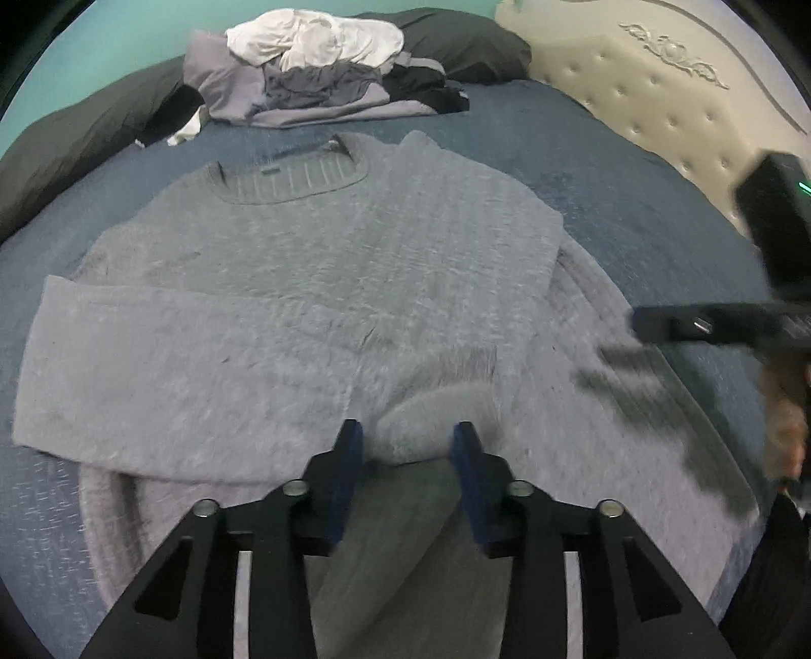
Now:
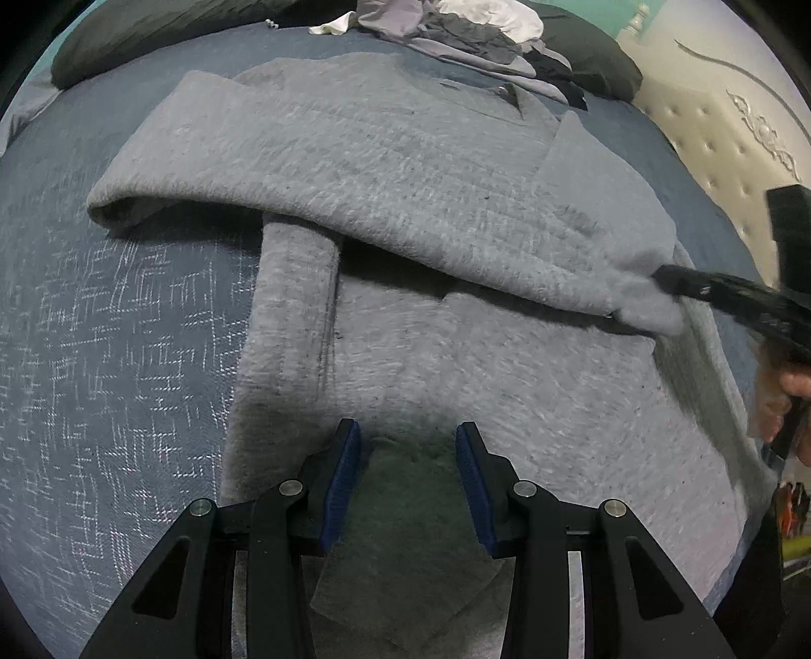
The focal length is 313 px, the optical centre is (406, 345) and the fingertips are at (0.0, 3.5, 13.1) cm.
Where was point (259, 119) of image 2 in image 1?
[80, 333]
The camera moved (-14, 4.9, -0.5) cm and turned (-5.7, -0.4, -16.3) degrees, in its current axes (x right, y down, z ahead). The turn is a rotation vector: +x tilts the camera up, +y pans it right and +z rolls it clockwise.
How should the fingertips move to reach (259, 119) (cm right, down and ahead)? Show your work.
Match in image 1: (80, 333)
Lens distortion: too large to triangulate
Depth ~ 13.7 cm
Right of the camera ~ -9.0 cm
Down from the camera ~ -13.7 cm
Offset = (right, down, depth) - fingertips = (-9.0, -13.7, 13.7) - (0.0, 3.5, 13.1) = (-9.0, -17.2, 0.6) cm
Would the fingertips close on that exact spot? no
